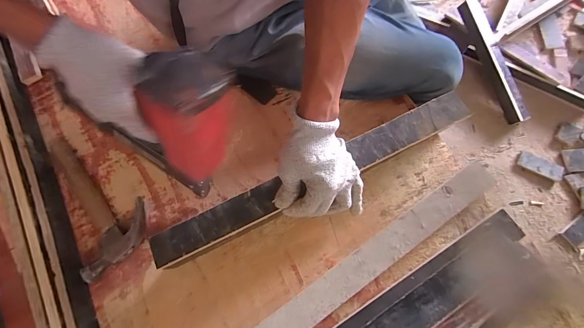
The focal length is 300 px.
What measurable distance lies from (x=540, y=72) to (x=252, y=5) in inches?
53.51

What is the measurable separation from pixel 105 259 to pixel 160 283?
90 millimetres

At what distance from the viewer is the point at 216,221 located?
0.427 meters

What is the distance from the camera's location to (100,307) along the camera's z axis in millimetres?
459

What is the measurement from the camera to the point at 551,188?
113.6 centimetres

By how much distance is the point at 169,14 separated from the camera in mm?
401

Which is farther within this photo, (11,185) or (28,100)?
(28,100)

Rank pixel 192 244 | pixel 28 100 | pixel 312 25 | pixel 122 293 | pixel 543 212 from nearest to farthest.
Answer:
pixel 312 25 → pixel 192 244 → pixel 122 293 → pixel 28 100 → pixel 543 212

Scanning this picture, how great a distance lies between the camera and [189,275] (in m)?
0.464

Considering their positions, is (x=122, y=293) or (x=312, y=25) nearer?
(x=312, y=25)

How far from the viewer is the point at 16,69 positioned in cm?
56.8

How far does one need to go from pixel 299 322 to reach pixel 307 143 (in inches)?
10.07

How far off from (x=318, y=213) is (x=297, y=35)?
278 mm

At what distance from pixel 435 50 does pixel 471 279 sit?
358 millimetres

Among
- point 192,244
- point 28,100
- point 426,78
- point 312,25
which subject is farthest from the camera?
point 28,100

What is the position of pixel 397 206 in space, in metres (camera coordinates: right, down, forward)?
(0.172, 0.069, 0.486)

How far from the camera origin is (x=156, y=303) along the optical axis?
0.455m

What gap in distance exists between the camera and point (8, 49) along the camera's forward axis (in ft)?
1.896

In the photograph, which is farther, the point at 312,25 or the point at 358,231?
the point at 358,231

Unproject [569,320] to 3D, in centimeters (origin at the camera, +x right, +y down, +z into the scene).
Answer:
(40.3, 22.8, 43.3)

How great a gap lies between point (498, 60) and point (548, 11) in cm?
47.7

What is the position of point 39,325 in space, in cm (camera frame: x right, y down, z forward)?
(-35.2, 22.6, 41.6)

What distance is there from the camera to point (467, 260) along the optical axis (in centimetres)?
41.5
